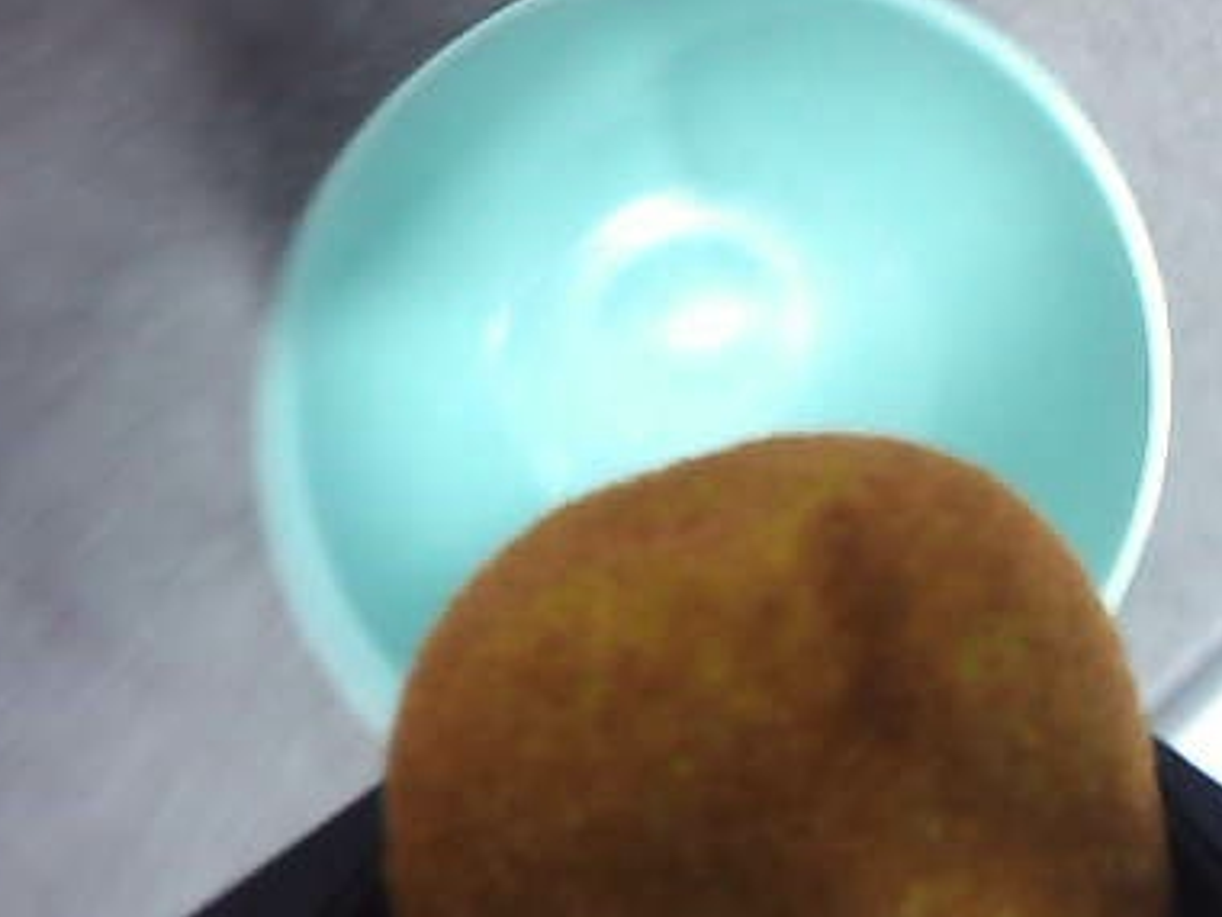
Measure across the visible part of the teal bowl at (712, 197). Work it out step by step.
Actual span ≈ 12.2 cm
Opposite edges: (261, 385), (1146, 237)
Span in the image = √((1146 − 261)² + (385 − 237)²) = 897 px
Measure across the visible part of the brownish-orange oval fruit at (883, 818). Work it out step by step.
Actual span ≈ 5.1 cm
Opposite edges: (390, 818), (1159, 818)
Span in the image = 1159 − 390 = 769 px
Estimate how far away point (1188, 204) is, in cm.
26.0
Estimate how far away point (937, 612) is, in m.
0.09
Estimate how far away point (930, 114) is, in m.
0.21
